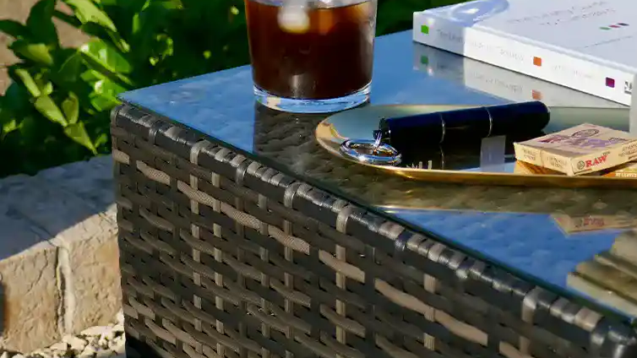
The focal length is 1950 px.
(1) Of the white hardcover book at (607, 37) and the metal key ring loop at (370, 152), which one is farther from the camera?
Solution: white hardcover book
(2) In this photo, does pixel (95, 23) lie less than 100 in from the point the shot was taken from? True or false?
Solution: true
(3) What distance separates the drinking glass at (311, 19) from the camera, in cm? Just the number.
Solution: 99.5
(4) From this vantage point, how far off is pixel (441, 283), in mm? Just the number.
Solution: 872
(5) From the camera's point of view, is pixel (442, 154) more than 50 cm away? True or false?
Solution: true
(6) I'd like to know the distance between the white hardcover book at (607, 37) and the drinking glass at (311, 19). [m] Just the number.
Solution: 0.185
